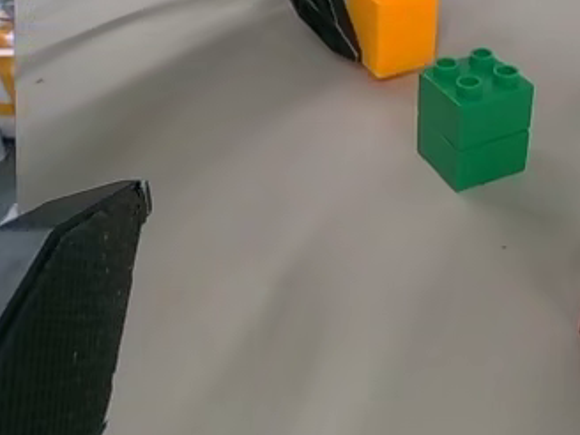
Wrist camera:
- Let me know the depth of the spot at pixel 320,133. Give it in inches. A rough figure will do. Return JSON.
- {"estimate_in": 12}
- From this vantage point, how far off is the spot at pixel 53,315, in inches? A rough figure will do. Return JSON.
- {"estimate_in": 3}
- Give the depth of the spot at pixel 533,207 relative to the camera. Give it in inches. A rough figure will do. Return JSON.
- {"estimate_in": 10}
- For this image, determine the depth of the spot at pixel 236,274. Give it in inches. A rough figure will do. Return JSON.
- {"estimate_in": 9}
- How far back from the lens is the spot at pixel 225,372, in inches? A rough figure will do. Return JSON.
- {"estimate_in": 8}
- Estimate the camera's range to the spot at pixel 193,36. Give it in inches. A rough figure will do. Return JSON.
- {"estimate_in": 15}
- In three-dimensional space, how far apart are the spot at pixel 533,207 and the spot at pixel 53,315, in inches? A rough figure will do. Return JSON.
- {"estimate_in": 8}
